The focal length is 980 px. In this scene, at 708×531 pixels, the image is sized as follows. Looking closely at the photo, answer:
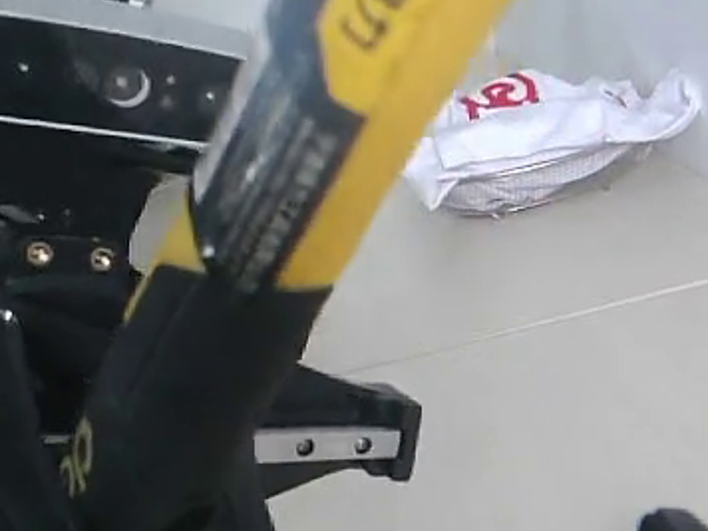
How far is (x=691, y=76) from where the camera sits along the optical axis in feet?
3.42

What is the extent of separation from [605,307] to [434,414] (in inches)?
7.74

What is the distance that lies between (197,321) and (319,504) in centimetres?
56.7

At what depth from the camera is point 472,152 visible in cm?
103.2

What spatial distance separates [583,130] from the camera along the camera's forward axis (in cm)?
104.0

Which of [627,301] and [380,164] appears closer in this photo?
[380,164]

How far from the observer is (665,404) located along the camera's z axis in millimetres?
661

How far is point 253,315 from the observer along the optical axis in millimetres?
107

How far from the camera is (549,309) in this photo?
0.84m

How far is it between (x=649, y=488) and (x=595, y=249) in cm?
39.4

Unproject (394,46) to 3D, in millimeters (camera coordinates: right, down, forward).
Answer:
(4, -19, 87)

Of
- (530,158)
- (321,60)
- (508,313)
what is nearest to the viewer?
(321,60)

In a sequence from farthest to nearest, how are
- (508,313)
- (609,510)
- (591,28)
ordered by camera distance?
(591,28) → (508,313) → (609,510)

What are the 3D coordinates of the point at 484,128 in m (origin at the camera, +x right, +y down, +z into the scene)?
(0.139, -0.146, 1.043)

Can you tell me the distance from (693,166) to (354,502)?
0.64 metres

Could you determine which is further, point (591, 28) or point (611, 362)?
point (591, 28)

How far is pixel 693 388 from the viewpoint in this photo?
671 millimetres

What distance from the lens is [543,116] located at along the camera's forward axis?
1.05 metres

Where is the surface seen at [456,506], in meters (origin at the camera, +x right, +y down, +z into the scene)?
(0.065, 0.153, 0.614)

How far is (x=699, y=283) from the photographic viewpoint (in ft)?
2.69

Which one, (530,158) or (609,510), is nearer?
(609,510)

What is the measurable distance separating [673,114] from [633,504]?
58.4cm
